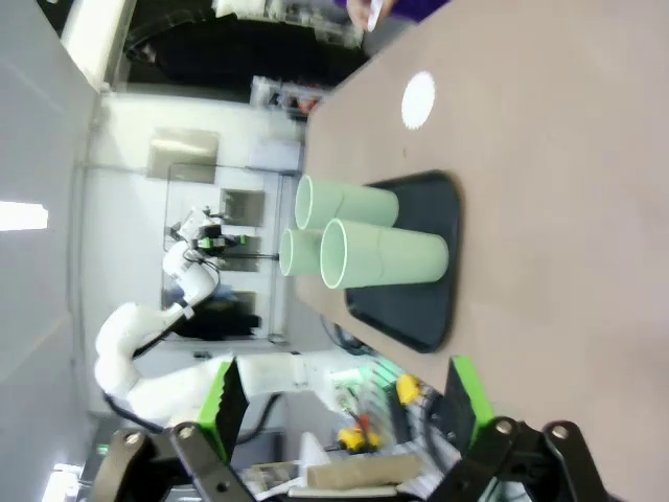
Input: Give me the depth of the spot at pixel 309,421. Report lengths in centimeters. Leave out the unit.
Output: 350.9
Input: Is the spot at pixel 308,95 more than 150 centimeters from where the picture was taken? Answer yes or no.
Output: yes
Input: How far is it from the spot at pixel 164,327 over to the spot at pixel 336,386? Report lengths in centimeters. Leave out the unit.
Output: 51.6
Input: What's the as-the-crow-flies distance from the spot at pixel 308,95 to the spot at pixel 318,264? Report lengths in centimeters. Leave out the unit.
Output: 287.7
Input: From where the camera is, is the spot at pixel 336,386 the more distant one compared to the spot at pixel 318,264? Answer yes or no.
Output: yes
